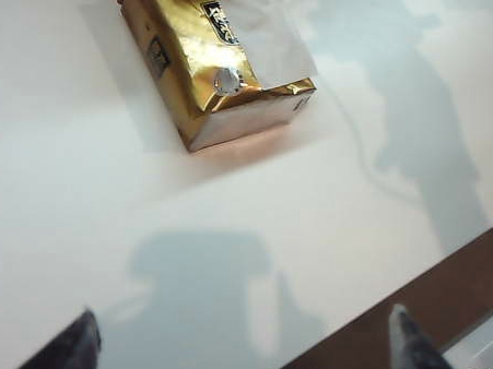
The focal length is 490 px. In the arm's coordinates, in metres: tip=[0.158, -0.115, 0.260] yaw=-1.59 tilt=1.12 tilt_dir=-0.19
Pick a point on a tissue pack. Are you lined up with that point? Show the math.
Tissue pack: at (215, 100)
Where the gripper would land if it went straight down: below the picture
Offset right in the picture ≈ 0.017 m
Offset up in the picture ≈ 0.185 m
Picture right, in the arm's axes = (cos(yaw), sin(yaw)) = (cos(-1.59), sin(-1.59)) = (-0.019, -1.000)
Picture up, in the arm's axes = (-sin(yaw), cos(yaw)) = (1.000, -0.019)
Move = offset right × picture right + offset up × picture up = 0.017 × (-0.019, -1.000) + 0.185 × (1.000, -0.019) = (0.185, -0.021) m
Goal = tip + move = (0.158, -0.115) + (0.185, -0.021) = (0.343, -0.136) m
Length of the move = √(0.185² + (-0.021)²) = 0.186 m
Lined up (within 0.02 m)? 0.186 ≥ 0.02, so no
